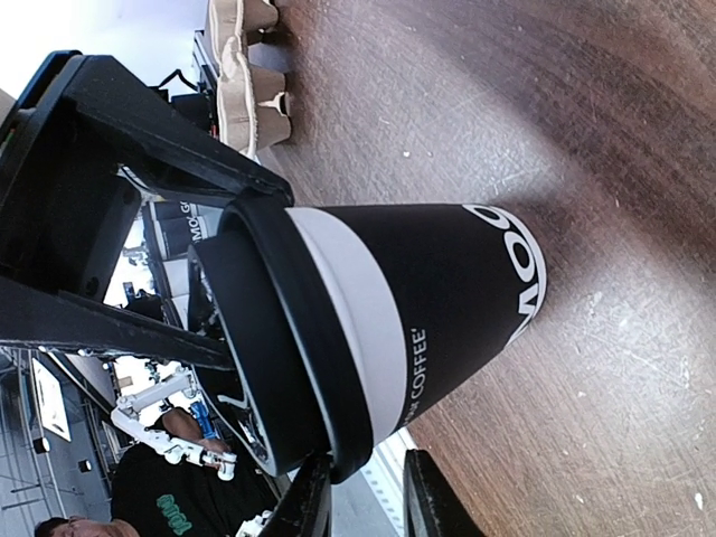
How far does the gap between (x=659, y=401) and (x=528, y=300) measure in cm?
7.0

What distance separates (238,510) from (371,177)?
99.0cm

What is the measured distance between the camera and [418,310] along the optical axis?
9.3 centimetres

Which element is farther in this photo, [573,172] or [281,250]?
[573,172]

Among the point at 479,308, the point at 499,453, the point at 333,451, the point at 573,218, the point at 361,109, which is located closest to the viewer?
the point at 333,451

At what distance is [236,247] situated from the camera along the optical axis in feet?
0.28

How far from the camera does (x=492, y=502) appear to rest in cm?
20.3

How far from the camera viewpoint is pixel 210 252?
84 mm

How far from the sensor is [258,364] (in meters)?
0.07

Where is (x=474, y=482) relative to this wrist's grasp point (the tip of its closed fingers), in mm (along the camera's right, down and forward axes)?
(71, 87, 121)

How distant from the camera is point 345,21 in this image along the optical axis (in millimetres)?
212

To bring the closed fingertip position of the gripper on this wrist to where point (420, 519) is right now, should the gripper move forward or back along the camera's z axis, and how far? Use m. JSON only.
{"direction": "back", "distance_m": 0.026}

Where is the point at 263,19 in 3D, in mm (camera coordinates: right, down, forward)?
(-87, -213, 273)

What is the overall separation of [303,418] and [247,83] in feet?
0.86

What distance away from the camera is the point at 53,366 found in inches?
162.72

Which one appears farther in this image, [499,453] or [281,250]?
[499,453]

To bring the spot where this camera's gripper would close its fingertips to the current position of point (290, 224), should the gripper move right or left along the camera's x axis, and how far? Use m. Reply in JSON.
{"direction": "left", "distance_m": 0.018}

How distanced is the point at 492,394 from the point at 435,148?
0.13 metres

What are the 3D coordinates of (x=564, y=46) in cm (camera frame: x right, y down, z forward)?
(7.4, -8.1, 11.1)

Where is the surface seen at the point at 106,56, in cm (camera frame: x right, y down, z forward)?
(-8.0, -6.5, 8.6)

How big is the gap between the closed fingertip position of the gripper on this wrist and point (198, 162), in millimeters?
95

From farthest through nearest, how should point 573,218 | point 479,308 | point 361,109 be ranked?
point 361,109, point 573,218, point 479,308

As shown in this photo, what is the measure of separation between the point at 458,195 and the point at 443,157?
0.02 m

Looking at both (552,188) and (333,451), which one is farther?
(552,188)

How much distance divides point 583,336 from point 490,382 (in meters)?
0.06

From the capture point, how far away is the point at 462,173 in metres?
0.17

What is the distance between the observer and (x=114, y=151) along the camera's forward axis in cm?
11.1
